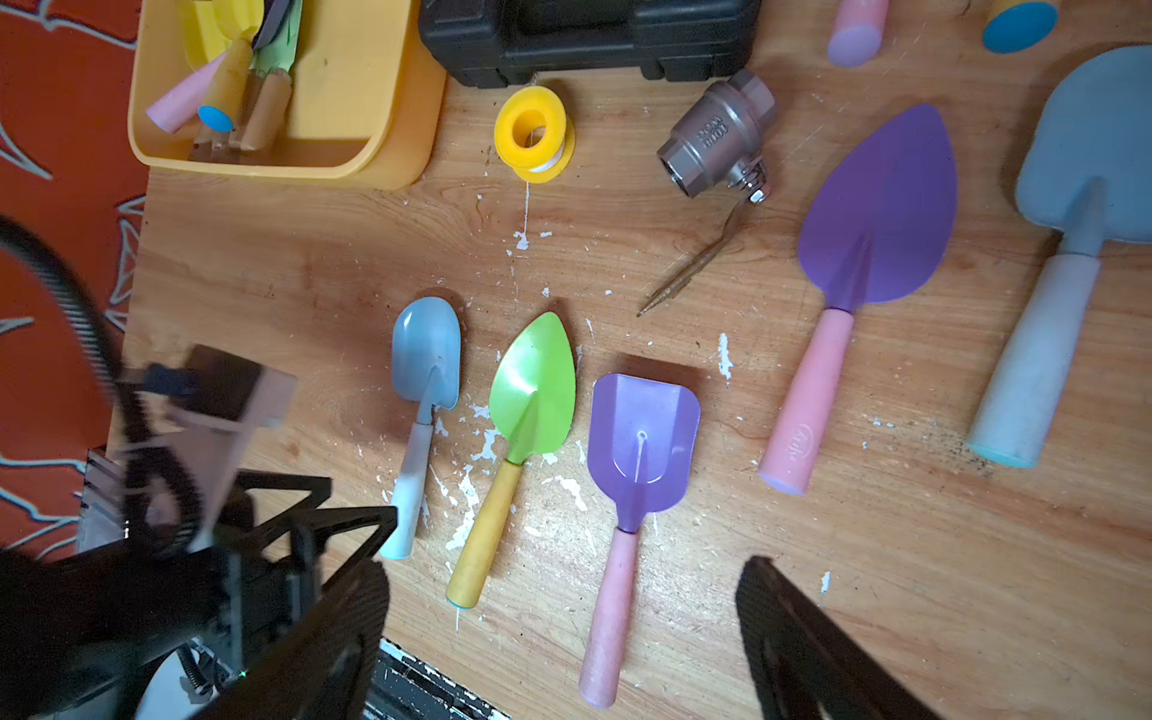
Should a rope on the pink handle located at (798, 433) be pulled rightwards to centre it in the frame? no
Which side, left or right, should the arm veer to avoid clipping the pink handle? left
